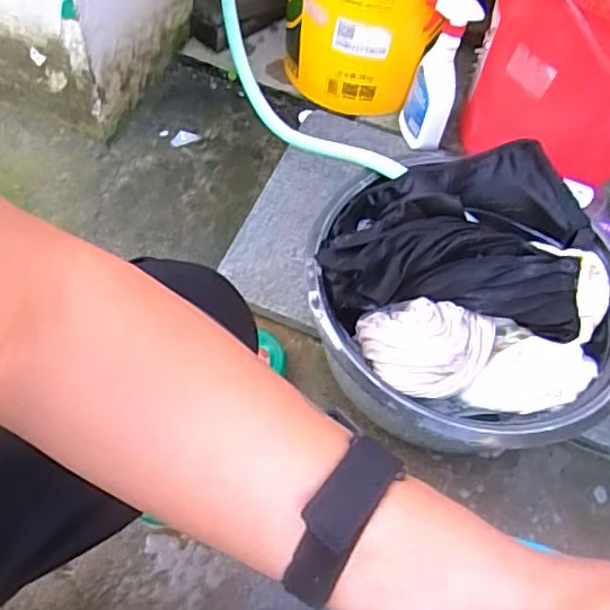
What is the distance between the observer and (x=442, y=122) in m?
1.04

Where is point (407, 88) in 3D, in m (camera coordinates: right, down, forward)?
(0.167, -0.355, 1.043)

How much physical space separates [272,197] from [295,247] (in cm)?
9.6

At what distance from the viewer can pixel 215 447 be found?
0.27 m

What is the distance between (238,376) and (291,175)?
779mm

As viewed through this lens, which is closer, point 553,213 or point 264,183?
point 553,213

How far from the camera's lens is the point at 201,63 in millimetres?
1141

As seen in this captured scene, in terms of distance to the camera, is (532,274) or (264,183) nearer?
(532,274)

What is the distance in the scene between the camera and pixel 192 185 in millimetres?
1019

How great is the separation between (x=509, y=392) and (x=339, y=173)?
0.47 meters

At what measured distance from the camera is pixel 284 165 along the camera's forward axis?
3.401 ft

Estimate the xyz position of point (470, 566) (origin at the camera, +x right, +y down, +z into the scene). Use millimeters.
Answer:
(66, 104, 274)

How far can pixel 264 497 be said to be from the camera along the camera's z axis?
270mm

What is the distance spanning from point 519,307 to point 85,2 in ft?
2.22

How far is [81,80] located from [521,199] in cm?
64.5

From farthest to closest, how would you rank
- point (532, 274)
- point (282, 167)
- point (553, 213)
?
point (282, 167)
point (553, 213)
point (532, 274)

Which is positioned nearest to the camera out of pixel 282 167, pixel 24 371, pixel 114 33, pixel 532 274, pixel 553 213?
pixel 24 371

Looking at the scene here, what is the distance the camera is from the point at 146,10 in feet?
3.19

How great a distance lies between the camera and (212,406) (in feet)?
0.88

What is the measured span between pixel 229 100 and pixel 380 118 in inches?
10.53

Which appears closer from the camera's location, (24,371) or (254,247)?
(24,371)

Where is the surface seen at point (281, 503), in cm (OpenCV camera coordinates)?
(-1.0, 8.0, 27.0)

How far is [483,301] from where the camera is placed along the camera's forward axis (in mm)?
707
